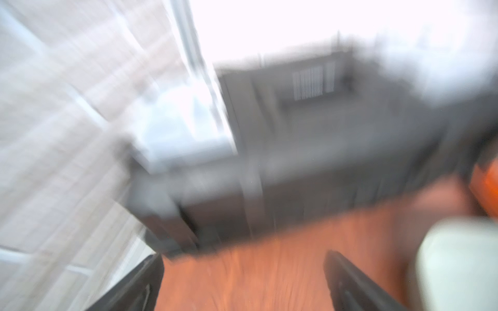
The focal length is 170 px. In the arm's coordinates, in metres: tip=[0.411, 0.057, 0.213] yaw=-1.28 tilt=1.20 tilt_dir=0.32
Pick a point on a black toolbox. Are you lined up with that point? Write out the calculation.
Black toolbox: at (310, 161)
Going straight down, the gripper lands at: (254, 299)
Error right in the image ≈ 0.057 m
Error up in the image ≈ 0.074 m
Image right, in the arm's axes = (cos(yaw), sin(yaw)) = (cos(-1.28), sin(-1.28)) = (0.287, -0.958)
Image up, in the arm's axes = (-sin(yaw), cos(yaw)) = (0.958, 0.287)
Move = error right × image right + error up × image up = 0.057 × (0.287, -0.958) + 0.074 × (0.958, 0.287) = (0.087, -0.033) m
Goal = tip + move = (0.411, 0.057) + (0.087, -0.033) = (0.498, 0.024) m
Length of the move = √(0.087² + (-0.033)²) = 0.093 m
Lined up (within 0.02 m)? 0.093 ≥ 0.02, so no
